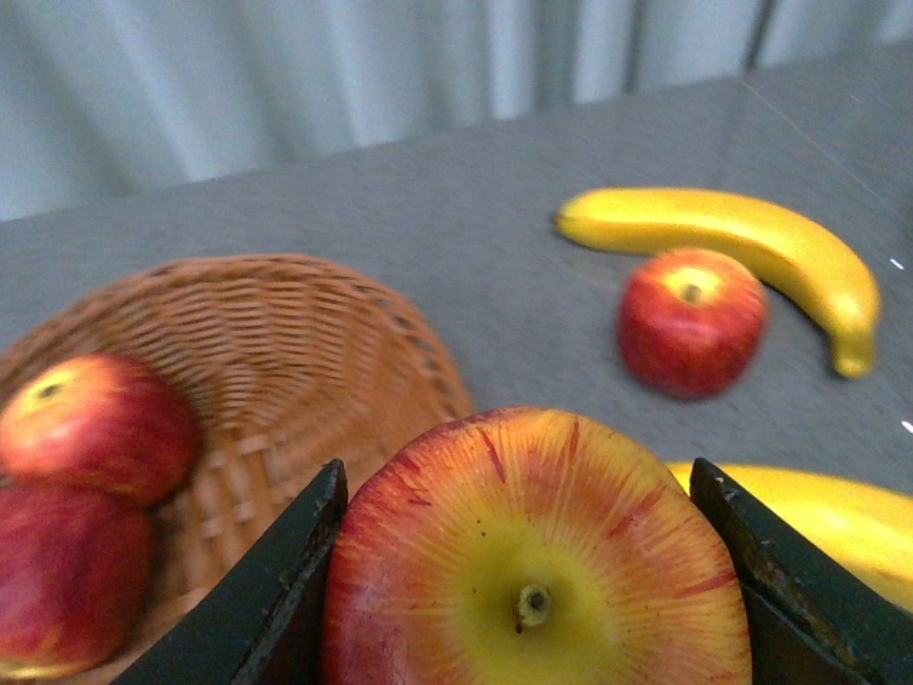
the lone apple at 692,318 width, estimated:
6.5 cm
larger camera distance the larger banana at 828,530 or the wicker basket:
the wicker basket
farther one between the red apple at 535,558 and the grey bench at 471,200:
the grey bench
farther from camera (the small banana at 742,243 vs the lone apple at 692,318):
the small banana
